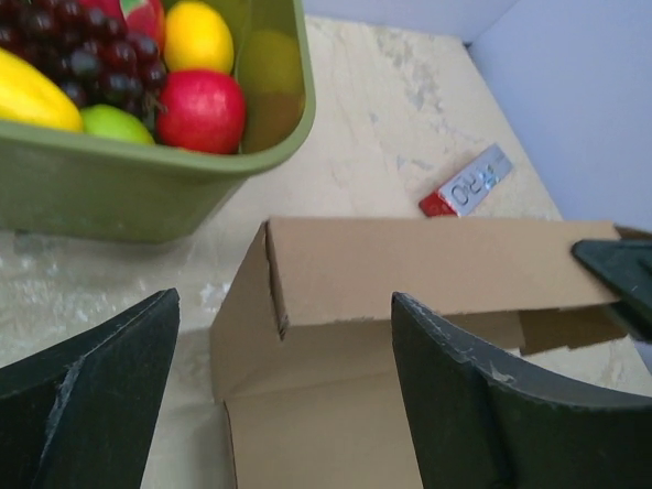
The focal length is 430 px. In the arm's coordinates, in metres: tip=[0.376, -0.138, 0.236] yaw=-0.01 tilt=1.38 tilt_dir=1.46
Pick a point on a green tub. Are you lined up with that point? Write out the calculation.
Green tub: pixel (17, 177)
Where the gripper would land if lowered straight down: (158, 389)
Gap right in the picture ≈ -0.109 m
Gap up in the picture ≈ 0.083 m
Picture right, in the arm's axes = (cos(yaw), sin(yaw)) = (cos(-0.01), sin(-0.01)) = (1.000, -0.010)
Picture up, in the arm's axes = (-sin(yaw), cos(yaw)) = (0.010, 1.000)
Move = gap right · picture right + gap up · picture up = -0.109 · (1.000, -0.010) + 0.083 · (0.010, 1.000) = (-0.108, 0.084) m
Target = tip + move = (0.376, -0.138) + (-0.108, 0.084) = (0.268, -0.054) m
Distance to move = √((-0.108)² + 0.084²) = 0.137 m
Lined up (within 0.02 m)? 0.137 ≥ 0.02, so no
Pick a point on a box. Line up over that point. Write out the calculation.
Box: pixel (305, 376)
Where the gripper would land if lowered straight down: (158, 389)
Gap right in the picture ≈ 0.113 m
Gap up in the picture ≈ 0.016 m
Picture right, in the arm's axes = (cos(yaw), sin(yaw)) = (cos(-0.01), sin(-0.01)) = (1.000, -0.010)
Picture up, in the arm's axes = (-sin(yaw), cos(yaw)) = (0.010, 1.000)
Move = gap right · picture right + gap up · picture up = 0.113 · (1.000, -0.010) + 0.016 · (0.010, 1.000) = (0.113, 0.015) m
Target = tip + move = (0.376, -0.138) + (0.113, 0.015) = (0.489, -0.123) m
Distance to move = √(0.113² + 0.015²) = 0.114 m
Already lined up (within 0.02 m)? 0.114 ≥ 0.02, so no
